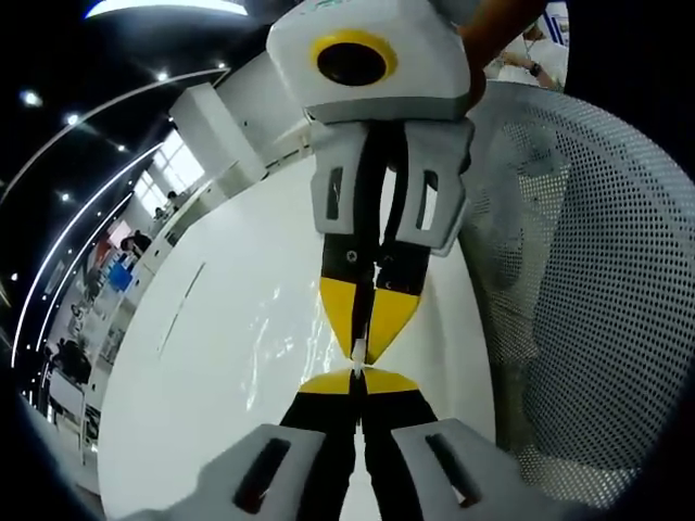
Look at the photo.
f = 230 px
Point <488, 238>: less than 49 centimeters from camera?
yes
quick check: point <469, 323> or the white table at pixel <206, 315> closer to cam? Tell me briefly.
For point <469, 323> versus the white table at pixel <206, 315>, closer to the camera is point <469, 323>.
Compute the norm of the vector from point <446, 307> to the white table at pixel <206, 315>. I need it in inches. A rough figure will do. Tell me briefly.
The real-world distance between point <446, 307> and the white table at pixel <206, 315> is approximately 15 inches.
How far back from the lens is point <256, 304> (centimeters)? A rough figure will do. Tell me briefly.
Point <256, 304> is at a depth of 31 centimeters.
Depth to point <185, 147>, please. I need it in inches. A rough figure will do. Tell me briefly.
In camera coordinates, point <185, 147> has a depth of 141 inches.
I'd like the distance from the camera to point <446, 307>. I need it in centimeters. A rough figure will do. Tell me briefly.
Seen from the camera, point <446, 307> lies at a depth of 19 centimeters.
